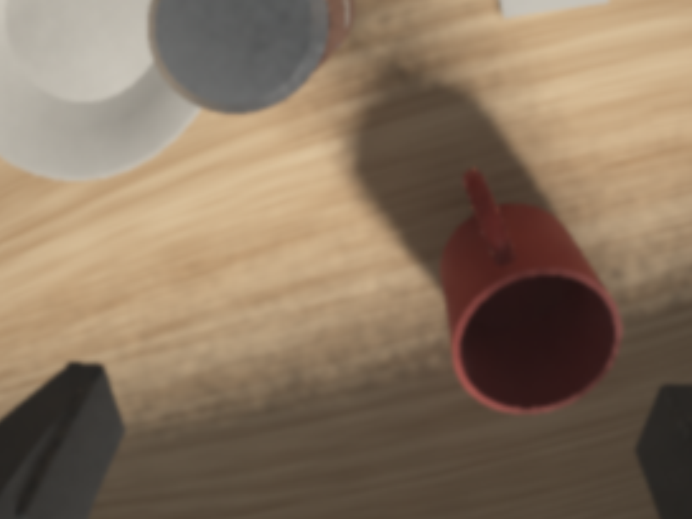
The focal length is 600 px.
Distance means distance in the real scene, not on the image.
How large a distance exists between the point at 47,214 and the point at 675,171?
36.5cm

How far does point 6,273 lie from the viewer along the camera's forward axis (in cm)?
35.1

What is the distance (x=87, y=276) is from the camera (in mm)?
347

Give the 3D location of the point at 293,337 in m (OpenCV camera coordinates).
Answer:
(-0.032, 0.047, 0.357)

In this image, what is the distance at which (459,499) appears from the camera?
411 mm

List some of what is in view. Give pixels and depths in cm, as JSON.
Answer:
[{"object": "mug", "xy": [527, 319], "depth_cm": 33.6}, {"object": "can", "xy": [245, 21], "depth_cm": 15.4}, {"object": "plate", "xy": [67, 8], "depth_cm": 27.4}]

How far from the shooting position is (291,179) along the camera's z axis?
0.31 metres

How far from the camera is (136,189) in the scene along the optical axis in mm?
321

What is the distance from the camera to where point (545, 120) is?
0.950ft

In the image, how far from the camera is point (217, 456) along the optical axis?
0.41 m

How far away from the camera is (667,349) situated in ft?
1.12

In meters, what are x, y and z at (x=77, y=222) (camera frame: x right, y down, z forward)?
(-0.160, -0.025, 0.332)
